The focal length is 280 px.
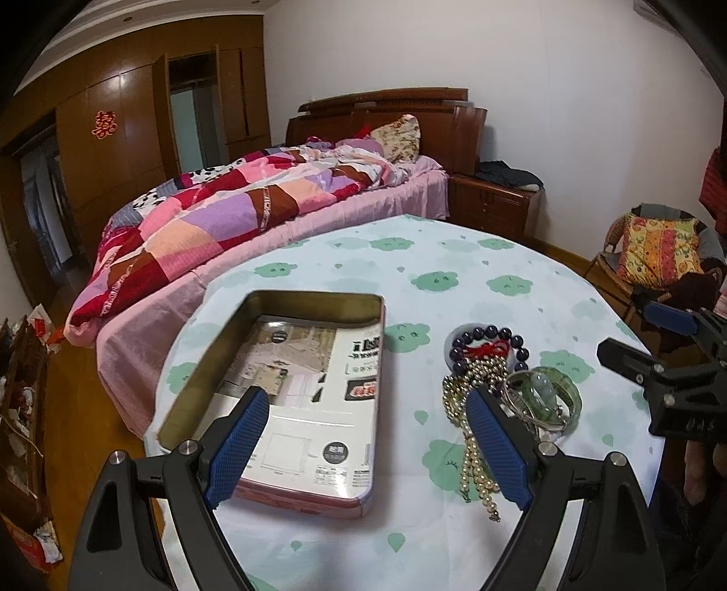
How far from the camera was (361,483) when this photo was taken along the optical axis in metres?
0.165

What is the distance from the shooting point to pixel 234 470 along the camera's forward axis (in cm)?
7.3

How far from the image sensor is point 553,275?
1.159 feet

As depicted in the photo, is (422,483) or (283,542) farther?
(422,483)

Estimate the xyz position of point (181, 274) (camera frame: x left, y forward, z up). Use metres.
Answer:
(0.555, 0.701, 0.116)

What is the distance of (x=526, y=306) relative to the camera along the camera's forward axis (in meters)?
0.314

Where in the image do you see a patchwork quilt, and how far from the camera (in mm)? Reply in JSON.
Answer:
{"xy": [218, 213], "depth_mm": 801}

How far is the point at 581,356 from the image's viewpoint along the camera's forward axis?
0.238 metres

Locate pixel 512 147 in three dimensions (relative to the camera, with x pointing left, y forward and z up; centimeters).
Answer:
(-95.8, 142.1, 108.9)

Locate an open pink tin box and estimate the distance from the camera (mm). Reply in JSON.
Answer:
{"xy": [195, 378], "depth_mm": 189}

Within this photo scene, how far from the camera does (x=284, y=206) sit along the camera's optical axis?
94.9 centimetres

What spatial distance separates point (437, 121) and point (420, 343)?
1792 mm

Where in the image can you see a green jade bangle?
(575,400)

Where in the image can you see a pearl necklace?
(475, 468)

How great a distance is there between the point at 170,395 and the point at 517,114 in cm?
206.5

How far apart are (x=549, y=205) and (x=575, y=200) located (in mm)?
201

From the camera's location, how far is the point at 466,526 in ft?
0.447

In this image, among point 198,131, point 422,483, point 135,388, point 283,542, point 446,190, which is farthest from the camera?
point 198,131

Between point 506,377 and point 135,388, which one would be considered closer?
point 506,377

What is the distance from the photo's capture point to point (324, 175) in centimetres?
117.4

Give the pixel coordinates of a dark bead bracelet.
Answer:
(488, 334)

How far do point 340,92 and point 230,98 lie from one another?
4.601ft
